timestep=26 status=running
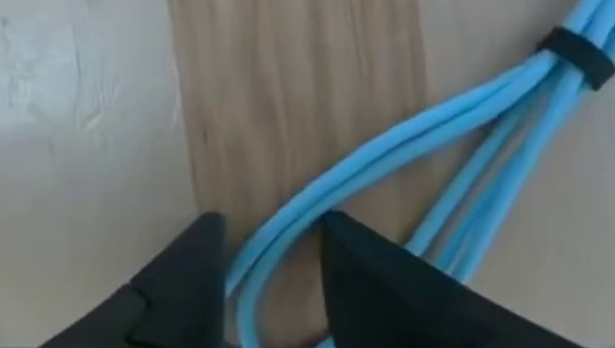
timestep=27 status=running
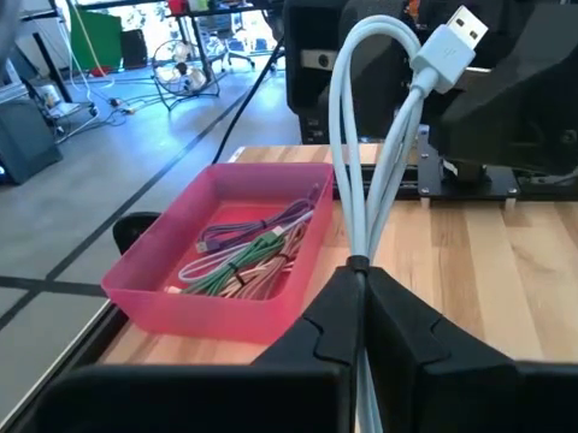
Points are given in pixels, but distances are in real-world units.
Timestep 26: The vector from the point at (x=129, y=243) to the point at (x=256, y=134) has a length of 0.03 metres.
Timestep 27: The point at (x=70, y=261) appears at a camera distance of 2.07 metres.
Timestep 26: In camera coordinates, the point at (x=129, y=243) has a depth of 0.08 metres.
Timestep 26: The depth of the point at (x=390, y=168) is 0.09 metres.
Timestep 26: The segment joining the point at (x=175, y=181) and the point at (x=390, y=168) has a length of 0.03 metres.
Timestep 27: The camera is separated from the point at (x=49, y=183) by 2.98 metres.
